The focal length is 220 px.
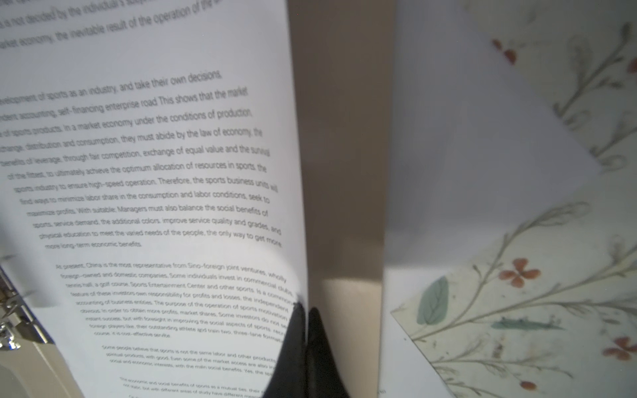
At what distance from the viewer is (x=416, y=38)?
0.073m

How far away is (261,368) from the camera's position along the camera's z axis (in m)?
0.141

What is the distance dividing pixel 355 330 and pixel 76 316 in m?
0.179

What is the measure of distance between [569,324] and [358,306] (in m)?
0.093

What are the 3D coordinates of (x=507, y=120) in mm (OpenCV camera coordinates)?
(69, -24, 77)

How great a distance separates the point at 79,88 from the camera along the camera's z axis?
0.091m

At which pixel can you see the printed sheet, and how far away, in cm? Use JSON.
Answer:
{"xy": [155, 206], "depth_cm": 10.8}

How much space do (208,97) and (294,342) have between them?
87 millimetres

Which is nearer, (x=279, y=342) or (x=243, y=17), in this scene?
(x=243, y=17)

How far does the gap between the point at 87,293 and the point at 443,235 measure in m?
0.201

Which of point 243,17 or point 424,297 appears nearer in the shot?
point 243,17

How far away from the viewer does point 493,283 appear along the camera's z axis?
0.099m

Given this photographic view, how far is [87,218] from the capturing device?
0.116 meters

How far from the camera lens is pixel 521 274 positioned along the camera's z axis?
95 mm

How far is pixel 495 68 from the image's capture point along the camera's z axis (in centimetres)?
7.2

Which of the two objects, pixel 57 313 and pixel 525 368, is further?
pixel 57 313

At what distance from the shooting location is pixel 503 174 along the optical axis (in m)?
0.083

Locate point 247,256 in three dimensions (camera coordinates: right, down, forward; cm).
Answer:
(-2.9, 2.9, 11.1)
